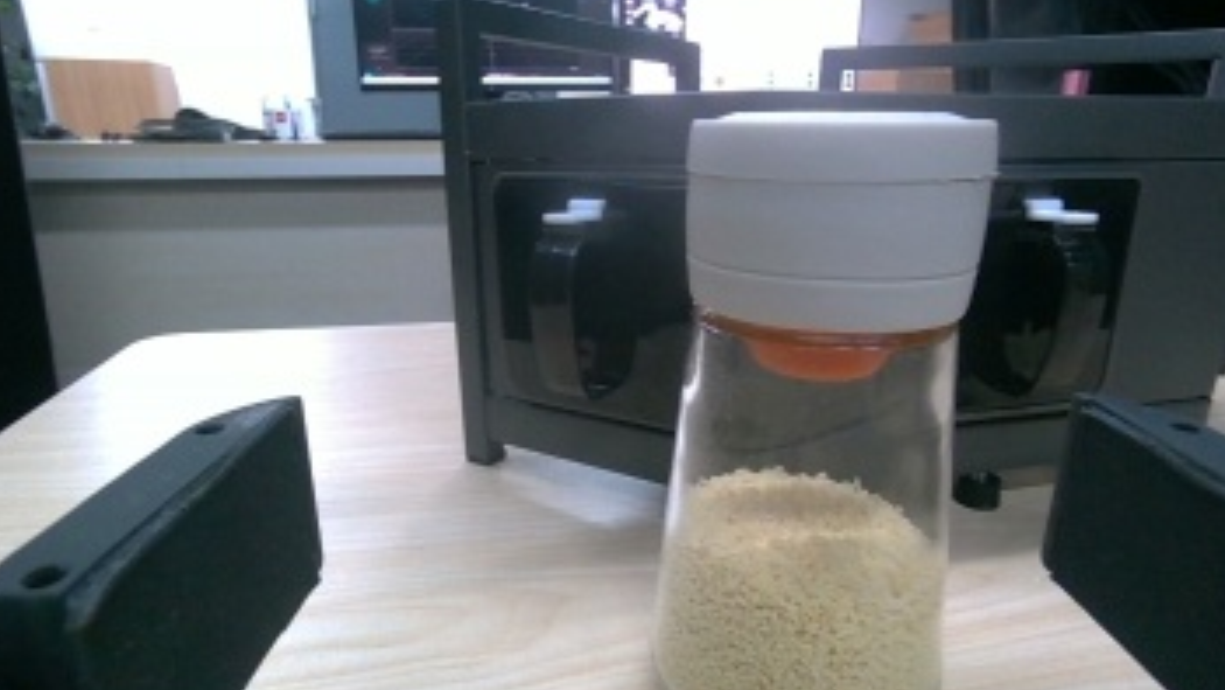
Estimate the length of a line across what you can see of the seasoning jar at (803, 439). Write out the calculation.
Real size ≈ 5.6 cm
Edges: (679, 430), (948, 450)
Size in the image = √((948 − 679)² + (450 − 430)²) = 270 px
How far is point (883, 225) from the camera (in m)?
0.132
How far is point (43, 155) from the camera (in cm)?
133.0
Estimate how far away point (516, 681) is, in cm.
19.3
